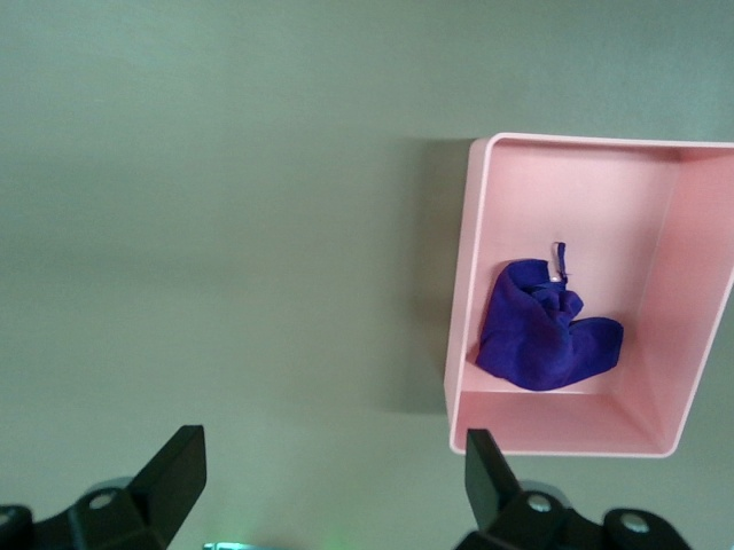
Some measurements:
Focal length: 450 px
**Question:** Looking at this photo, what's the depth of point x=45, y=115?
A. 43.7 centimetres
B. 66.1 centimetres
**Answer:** A. 43.7 centimetres

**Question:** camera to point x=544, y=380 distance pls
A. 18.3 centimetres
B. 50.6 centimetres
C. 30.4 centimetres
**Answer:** B. 50.6 centimetres

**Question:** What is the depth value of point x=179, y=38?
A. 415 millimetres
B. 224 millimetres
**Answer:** A. 415 millimetres

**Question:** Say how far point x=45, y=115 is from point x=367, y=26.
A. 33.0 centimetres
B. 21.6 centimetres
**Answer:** A. 33.0 centimetres

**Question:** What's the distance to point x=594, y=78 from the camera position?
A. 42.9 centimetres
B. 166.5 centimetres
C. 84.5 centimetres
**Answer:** A. 42.9 centimetres

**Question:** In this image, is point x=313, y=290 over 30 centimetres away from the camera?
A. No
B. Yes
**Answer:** B. Yes

